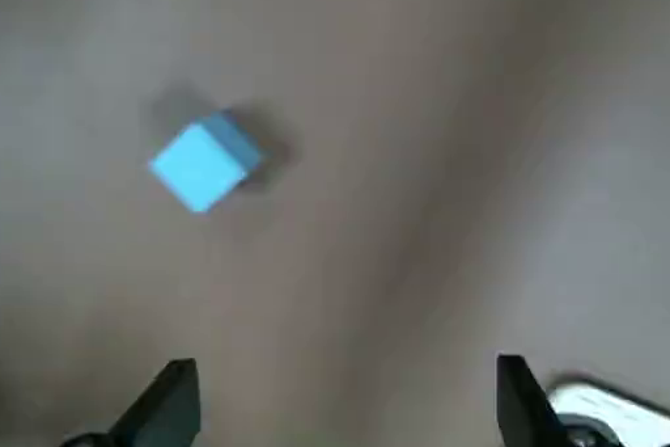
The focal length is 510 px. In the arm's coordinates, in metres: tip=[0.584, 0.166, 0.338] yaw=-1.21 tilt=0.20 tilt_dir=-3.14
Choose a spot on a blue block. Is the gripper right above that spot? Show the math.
Blue block: pixel (211, 156)
Spot straight below the gripper: (397, 131)
Error right in the image ≈ -0.156 m
Error up in the image ≈ -0.009 m
Image right, in the arm's axes = (cos(yaw), sin(yaw)) = (cos(-1.21), sin(-1.21)) = (0.353, -0.936)
Image up, in the arm's axes = (-sin(yaw), cos(yaw)) = (0.936, 0.353)
Move = error right × image right + error up × image up = -0.156 × (0.353, -0.936) + (-0.009) × (0.936, 0.353) = (-0.063, 0.143) m
Goal = tip + move = (0.584, 0.166) + (-0.063, 0.143) = (0.521, 0.309) m
Distance to move = √((-0.063)² + 0.143²) = 0.156 m
Lined up (within 0.02 m)? 0.156 ≥ 0.02, so no
